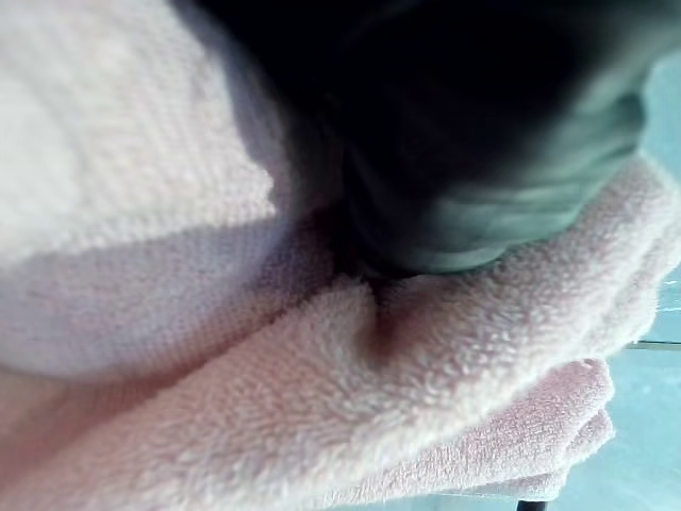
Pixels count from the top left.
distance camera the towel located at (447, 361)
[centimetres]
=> 7.8
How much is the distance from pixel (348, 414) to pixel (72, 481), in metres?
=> 0.069
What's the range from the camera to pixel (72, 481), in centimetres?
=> 7.8
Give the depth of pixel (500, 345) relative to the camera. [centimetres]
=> 7.8
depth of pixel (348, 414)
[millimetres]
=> 82
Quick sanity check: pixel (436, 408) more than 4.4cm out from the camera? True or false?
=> True
